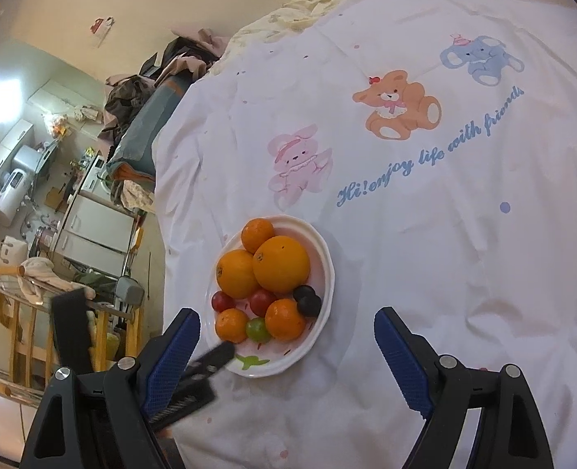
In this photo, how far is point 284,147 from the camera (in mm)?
391

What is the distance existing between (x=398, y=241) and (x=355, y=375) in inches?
5.09

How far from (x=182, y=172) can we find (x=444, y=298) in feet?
1.833

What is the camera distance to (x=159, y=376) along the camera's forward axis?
0.068 m

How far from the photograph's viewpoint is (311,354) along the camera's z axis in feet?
0.779

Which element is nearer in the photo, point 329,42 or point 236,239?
point 236,239

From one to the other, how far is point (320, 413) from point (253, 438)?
94 mm

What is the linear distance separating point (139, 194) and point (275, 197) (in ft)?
2.317

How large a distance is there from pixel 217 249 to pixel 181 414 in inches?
11.30

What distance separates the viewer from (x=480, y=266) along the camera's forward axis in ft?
0.541

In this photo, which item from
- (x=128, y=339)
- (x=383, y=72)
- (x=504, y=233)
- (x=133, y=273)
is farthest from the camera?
(x=133, y=273)

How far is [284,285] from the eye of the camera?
10.26 inches

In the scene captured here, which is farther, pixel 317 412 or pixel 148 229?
pixel 148 229

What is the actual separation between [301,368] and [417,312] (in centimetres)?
13.1

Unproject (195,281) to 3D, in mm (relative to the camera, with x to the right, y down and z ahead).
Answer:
(-148, 74, 381)

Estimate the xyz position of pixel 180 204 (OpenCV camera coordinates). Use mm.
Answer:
(-226, -64, 497)

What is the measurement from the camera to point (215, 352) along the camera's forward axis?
18.0 cm

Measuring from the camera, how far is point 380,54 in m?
0.327

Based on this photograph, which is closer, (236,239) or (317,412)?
(317,412)

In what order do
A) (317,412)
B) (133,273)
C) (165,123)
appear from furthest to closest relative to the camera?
(133,273) > (165,123) > (317,412)

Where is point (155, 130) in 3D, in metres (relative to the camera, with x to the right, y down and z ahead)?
(-0.372, -0.296, 0.601)

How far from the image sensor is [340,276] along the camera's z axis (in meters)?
0.250

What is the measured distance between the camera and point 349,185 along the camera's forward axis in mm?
280
